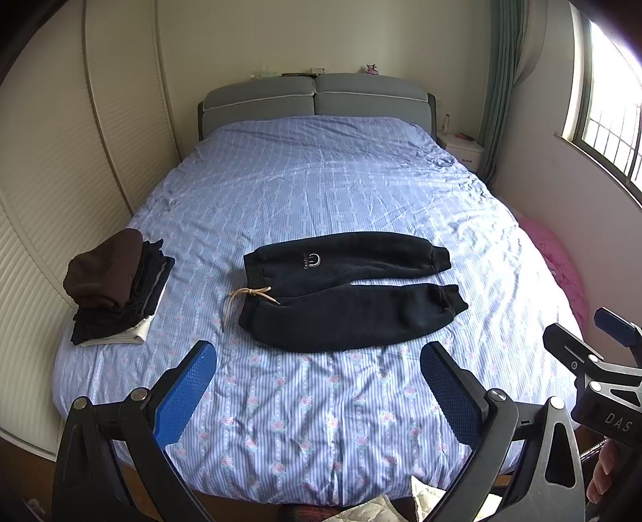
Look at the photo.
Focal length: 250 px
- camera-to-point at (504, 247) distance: 64.2 cm.
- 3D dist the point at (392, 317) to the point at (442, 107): 218.5 cm.
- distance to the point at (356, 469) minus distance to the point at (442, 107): -130.5 cm.
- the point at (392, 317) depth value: 49.6 cm.
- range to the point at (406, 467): 31.8 cm.
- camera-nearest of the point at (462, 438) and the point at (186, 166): The point at (462, 438).
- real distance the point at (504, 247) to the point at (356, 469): 77.2 cm.
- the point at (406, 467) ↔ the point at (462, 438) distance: 40.2 cm.
